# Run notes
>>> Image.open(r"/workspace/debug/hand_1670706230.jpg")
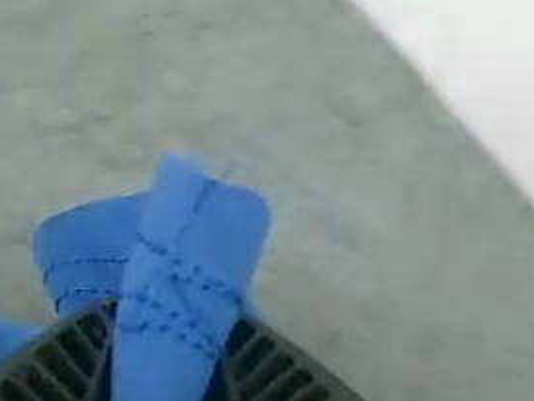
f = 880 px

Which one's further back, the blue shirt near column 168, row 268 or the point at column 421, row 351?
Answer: the point at column 421, row 351
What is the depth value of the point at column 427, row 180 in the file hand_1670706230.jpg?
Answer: around 384 millimetres
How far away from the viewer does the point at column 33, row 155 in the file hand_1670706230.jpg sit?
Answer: around 314 millimetres
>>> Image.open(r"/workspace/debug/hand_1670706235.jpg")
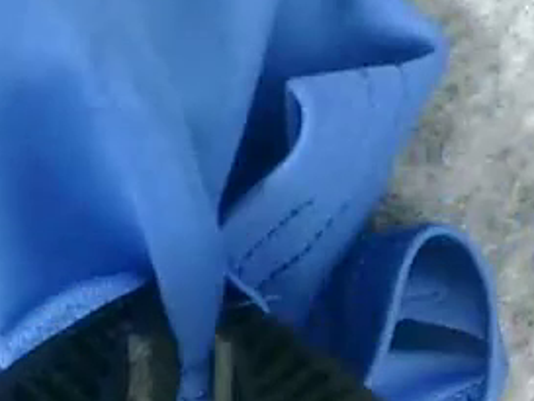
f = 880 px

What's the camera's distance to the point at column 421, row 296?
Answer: around 146 millimetres
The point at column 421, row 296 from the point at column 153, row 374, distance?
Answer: around 49 millimetres
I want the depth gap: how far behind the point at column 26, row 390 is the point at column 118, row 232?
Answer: around 29 millimetres
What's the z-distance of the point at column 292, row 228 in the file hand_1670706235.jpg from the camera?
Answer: around 135 millimetres
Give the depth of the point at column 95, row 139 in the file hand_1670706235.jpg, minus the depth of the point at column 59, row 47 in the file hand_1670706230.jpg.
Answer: -204 millimetres
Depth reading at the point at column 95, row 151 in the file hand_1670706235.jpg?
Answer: around 126 millimetres
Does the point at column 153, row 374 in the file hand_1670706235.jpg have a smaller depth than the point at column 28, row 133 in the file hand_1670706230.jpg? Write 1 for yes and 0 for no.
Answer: 1
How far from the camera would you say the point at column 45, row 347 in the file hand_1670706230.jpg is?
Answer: around 113 millimetres
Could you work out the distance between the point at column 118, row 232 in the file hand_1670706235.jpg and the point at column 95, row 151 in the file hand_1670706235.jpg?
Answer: around 13 millimetres
